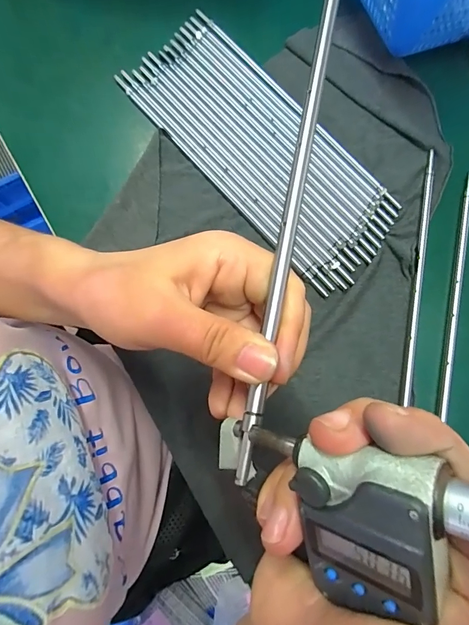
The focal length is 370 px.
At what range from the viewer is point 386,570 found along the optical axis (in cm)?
11.4

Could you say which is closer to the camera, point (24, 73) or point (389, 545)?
point (389, 545)

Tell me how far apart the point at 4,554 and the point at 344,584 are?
14.3 cm

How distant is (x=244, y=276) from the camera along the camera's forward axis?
0.532 feet

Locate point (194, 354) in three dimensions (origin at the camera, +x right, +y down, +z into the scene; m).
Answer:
(-0.015, 0.016, 0.152)

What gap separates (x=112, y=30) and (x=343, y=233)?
1.001 feet

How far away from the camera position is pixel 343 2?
341mm

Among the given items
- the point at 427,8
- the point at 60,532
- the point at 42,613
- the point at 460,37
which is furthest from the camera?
the point at 460,37

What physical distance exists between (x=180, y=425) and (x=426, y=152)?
0.319 meters

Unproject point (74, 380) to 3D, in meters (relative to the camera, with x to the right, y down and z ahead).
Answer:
(-0.113, 0.047, 0.283)

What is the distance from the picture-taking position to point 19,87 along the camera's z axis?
1.119ft

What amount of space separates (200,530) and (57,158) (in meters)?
0.370

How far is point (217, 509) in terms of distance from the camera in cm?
28.5

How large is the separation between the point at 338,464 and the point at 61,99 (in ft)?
1.258

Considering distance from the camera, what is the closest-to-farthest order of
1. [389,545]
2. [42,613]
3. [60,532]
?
1. [389,545]
2. [42,613]
3. [60,532]

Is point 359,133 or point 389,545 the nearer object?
point 389,545

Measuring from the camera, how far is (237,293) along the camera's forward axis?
169 mm

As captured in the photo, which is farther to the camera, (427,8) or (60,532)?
(427,8)

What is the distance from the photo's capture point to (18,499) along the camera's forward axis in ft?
0.629

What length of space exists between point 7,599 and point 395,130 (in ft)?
1.343

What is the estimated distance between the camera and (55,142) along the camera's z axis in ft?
1.109

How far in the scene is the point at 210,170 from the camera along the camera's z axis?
12.87 inches

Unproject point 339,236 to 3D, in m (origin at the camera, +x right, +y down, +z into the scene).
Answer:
(0.090, -0.066, 0.306)
